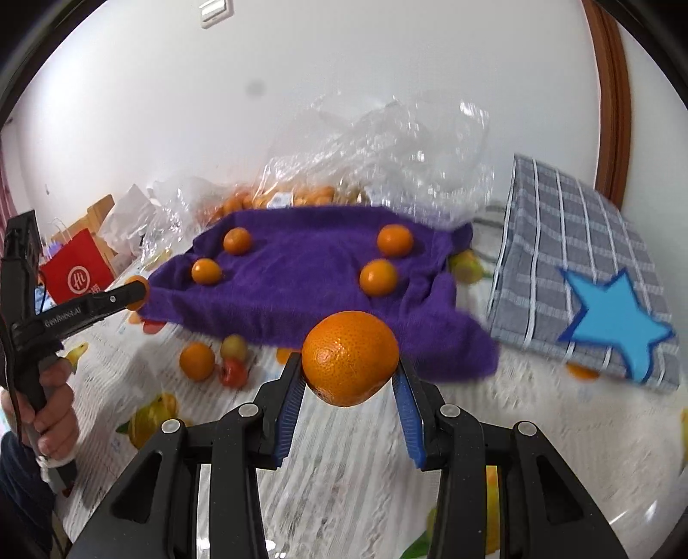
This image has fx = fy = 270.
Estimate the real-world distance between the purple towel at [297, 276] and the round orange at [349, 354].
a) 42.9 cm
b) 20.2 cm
b
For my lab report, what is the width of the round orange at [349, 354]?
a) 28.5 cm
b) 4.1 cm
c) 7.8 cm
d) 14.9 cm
b
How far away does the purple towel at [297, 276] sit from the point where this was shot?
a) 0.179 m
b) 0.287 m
b
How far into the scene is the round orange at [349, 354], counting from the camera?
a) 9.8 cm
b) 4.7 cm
a
